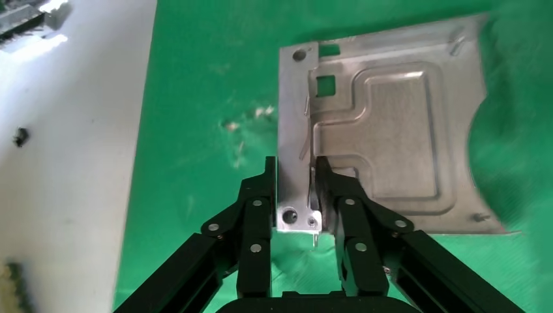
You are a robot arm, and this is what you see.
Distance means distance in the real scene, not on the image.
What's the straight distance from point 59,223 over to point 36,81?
I get 246 mm.
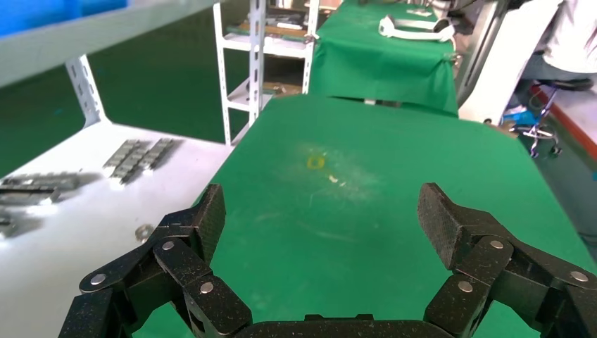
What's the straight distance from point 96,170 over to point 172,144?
I get 175 mm.
